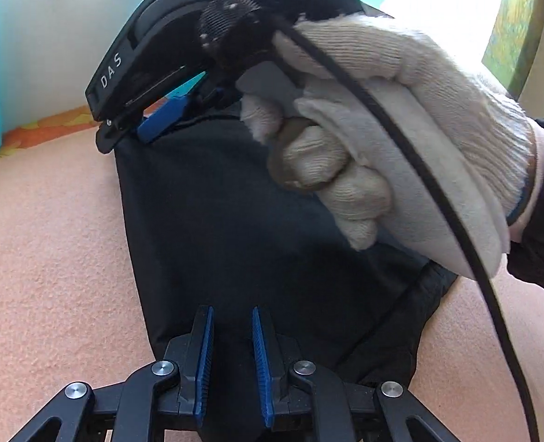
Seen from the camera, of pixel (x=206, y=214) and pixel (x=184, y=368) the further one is pixel (x=206, y=214).
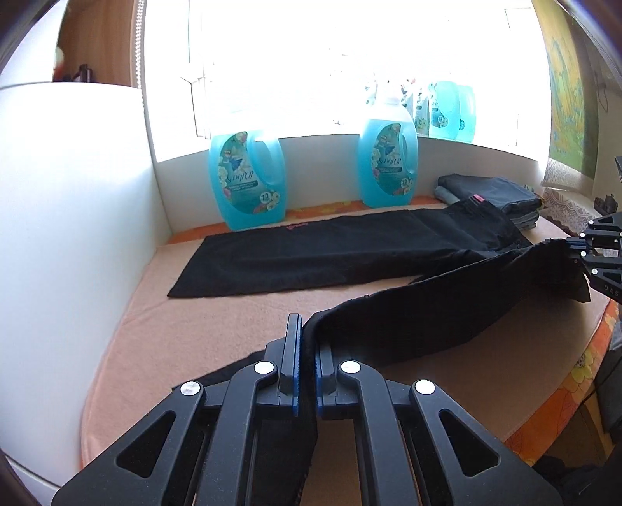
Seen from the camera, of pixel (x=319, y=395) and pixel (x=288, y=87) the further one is pixel (x=288, y=87).
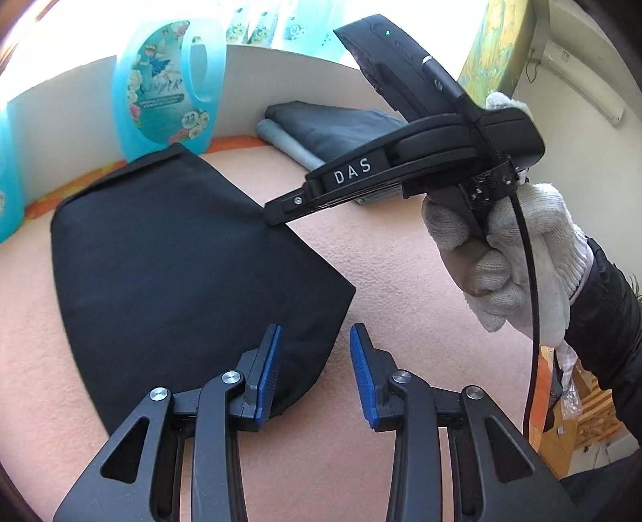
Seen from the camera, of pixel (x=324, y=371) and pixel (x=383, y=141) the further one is pixel (x=324, y=371).
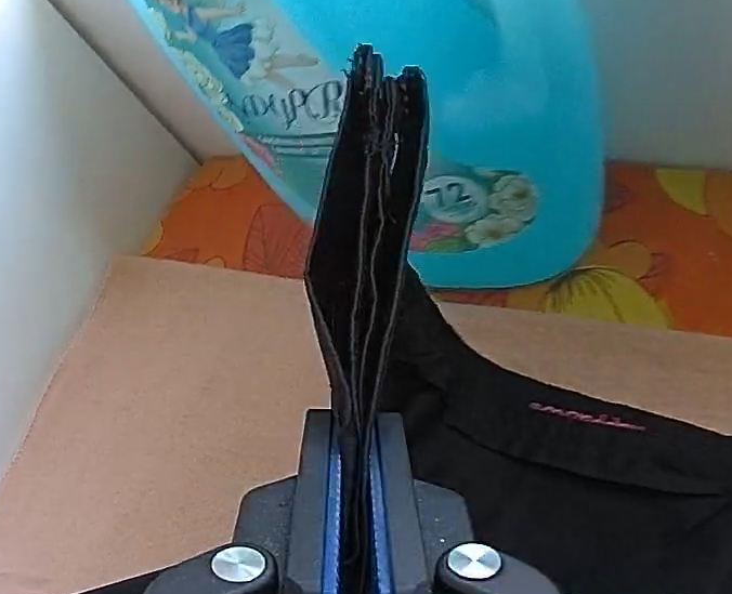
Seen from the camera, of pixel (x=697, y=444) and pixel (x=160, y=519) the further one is pixel (x=160, y=519).
